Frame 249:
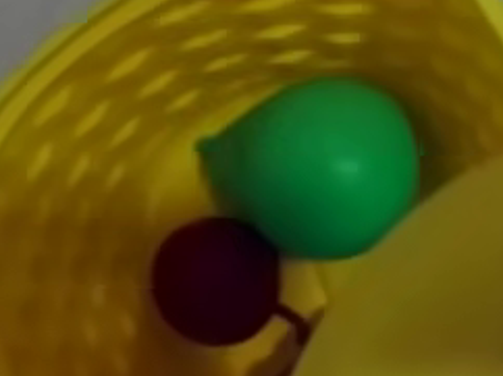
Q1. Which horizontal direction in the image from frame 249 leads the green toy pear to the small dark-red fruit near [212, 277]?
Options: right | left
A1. left

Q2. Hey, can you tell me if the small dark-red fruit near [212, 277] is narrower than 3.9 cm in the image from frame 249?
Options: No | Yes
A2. No

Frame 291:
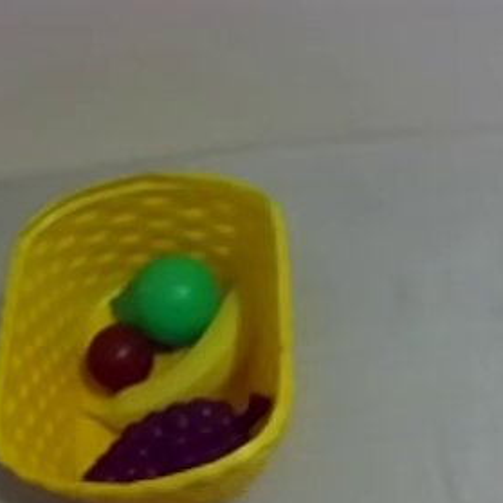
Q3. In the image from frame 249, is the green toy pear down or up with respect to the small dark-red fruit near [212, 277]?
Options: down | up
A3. up

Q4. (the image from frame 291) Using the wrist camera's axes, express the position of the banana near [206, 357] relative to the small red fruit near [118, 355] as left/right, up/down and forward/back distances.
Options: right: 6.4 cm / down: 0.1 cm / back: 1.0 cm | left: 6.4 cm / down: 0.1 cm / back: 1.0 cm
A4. right: 6.4 cm / down: 0.1 cm / back: 1.0 cm

